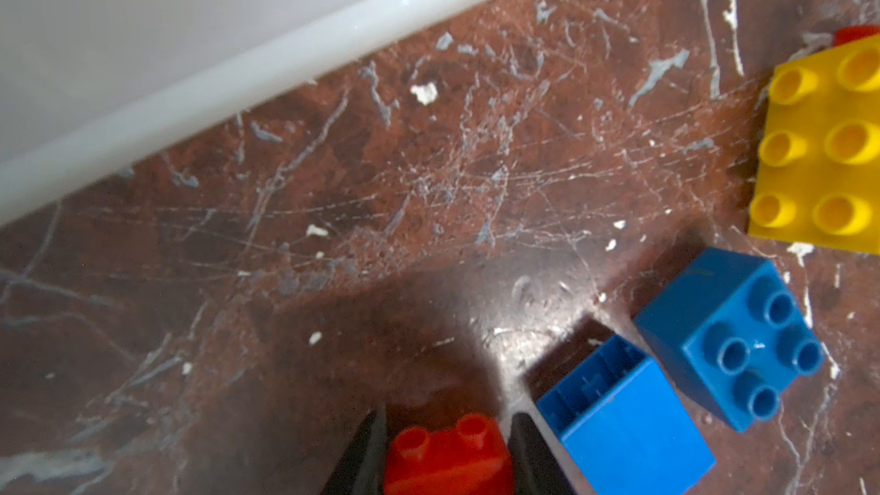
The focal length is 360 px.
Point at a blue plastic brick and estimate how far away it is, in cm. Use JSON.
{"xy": [615, 413], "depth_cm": 9.3}
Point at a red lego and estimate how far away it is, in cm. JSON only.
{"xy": [449, 469], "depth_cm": 8.2}
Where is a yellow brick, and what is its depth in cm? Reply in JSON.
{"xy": [866, 133], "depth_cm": 8.3}
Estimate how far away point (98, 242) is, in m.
0.083
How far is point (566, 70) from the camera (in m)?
0.097
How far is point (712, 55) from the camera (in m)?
0.104
